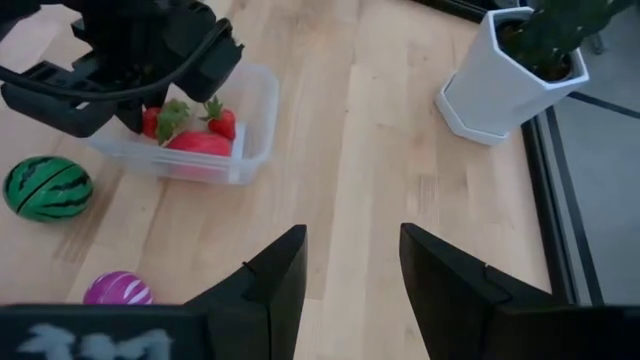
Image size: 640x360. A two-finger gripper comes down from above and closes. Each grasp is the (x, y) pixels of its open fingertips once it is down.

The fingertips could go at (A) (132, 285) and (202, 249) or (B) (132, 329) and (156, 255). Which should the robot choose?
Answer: B

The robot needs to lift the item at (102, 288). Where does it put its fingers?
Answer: [[121, 314], [134, 262]]

